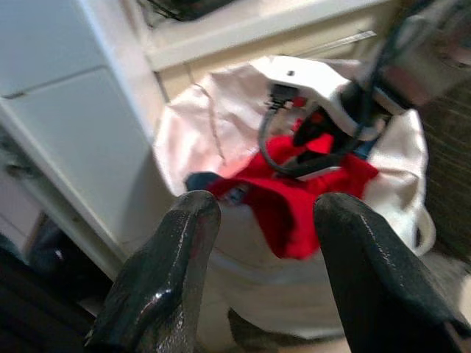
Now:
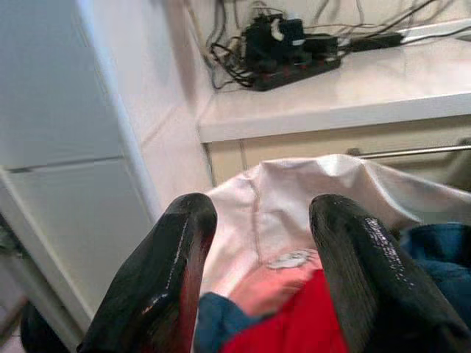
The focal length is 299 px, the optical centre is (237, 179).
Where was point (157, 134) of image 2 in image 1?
[120, 51]
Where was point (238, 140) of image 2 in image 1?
[183, 61]
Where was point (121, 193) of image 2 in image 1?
[105, 100]
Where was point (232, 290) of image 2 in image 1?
hidden
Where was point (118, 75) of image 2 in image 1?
out of view
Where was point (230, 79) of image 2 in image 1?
[161, 17]
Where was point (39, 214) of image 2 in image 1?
[39, 134]
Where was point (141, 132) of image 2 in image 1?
[110, 46]
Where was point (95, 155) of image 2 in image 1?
[78, 69]
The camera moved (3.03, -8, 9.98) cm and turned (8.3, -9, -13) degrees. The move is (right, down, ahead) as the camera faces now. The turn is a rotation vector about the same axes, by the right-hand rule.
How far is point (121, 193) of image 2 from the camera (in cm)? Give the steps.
Match in image 1: (105, 100)
Lens distortion: small
Corrected for the turn = (105, 100) rotated by (-8.3, 9, 13) degrees = (175, 127)
Shift in y = 127 - 193 = -66 px
Pixels from centre = 127 - 179 = -52 px
Depth = (focal length * move down - pixels from centre * move ahead) / shift = (299 * (-8) - (-52) * 9.98) / (-66) = (-2392 - (-518.96)) / (-66) = -1873.04 / (-66) = 28.4 cm
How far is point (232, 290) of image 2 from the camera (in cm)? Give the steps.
Match in image 1: hidden, so can't triangulate
Depth by eye ≈ 43.9 cm
